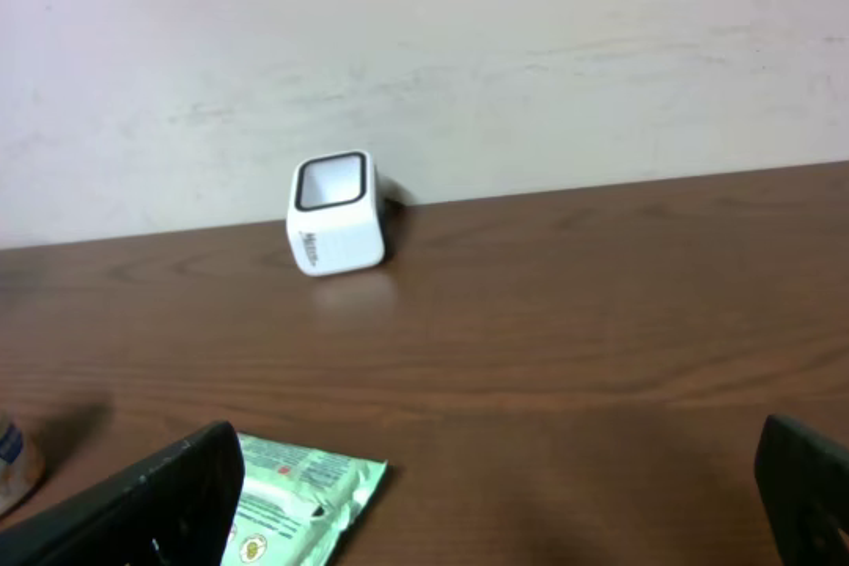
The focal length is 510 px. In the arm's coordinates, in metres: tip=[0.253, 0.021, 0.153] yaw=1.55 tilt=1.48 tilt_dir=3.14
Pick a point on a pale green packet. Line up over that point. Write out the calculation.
Pale green packet: pixel (307, 486)
Going straight down, the gripper lands: below the image
Error right in the image: about -0.118 m
Error up in the image: about 0.105 m
Image right, in the arm's axes = (cos(yaw), sin(yaw)) = (cos(1.55), sin(1.55)) = (0.021, 1.000)
Image up, in the arm's axes = (-sin(yaw), cos(yaw)) = (-1.000, 0.021)
Move = error right * image right + error up * image up = -0.118 * (0.021, 1.000) + 0.105 * (-1.000, 0.021) = (-0.107, -0.116) m
Goal = tip + move = (0.253, 0.021) + (-0.107, -0.116) = (0.146, -0.095) m
Distance to move = sqrt((-0.107)^2 + (-0.116)^2) = 0.158 m
Lined up before the move (within 0.02 m)? 0.158 >= 0.02, so no
